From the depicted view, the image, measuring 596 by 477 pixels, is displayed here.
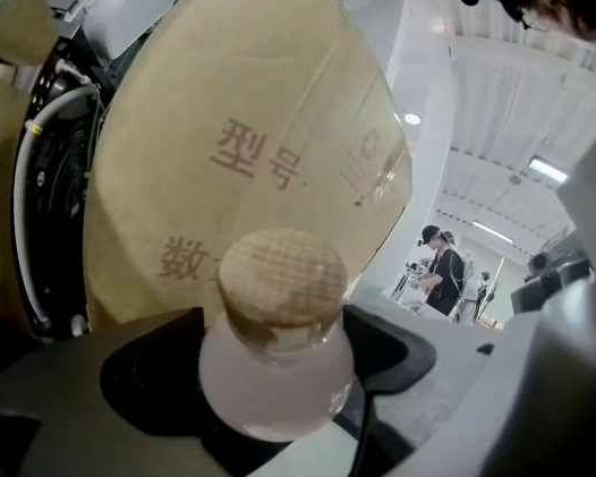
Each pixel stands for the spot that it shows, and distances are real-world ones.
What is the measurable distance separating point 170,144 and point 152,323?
84 millimetres

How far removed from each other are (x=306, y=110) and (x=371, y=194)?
140 millimetres

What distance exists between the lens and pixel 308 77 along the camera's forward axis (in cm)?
7.7

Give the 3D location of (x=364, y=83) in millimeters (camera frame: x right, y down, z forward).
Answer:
(57, -121, 103)

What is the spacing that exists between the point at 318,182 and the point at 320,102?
5.7cm

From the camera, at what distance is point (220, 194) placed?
0.085m

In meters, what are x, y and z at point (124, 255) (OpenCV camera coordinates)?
(-0.094, 0.011, 0.066)

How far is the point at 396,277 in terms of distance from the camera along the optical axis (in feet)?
3.982

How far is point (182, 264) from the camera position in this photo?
0.092 meters

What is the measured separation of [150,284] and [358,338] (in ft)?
0.424

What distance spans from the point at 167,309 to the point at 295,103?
0.164 metres

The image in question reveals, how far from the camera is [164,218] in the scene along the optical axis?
7.2 centimetres

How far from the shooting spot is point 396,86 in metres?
1.917

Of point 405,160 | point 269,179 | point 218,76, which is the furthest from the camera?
point 405,160

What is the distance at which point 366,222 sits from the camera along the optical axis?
0.243m

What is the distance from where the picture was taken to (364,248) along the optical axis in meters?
0.325

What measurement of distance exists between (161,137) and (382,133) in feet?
0.610

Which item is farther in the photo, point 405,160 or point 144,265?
point 405,160

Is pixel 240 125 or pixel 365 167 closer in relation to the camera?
pixel 240 125

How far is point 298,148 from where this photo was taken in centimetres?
10.1

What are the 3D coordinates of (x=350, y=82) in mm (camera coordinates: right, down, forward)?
(42, -112, 95)

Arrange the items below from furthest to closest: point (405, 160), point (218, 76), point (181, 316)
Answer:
point (405, 160) > point (181, 316) > point (218, 76)

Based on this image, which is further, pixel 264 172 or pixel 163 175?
pixel 264 172
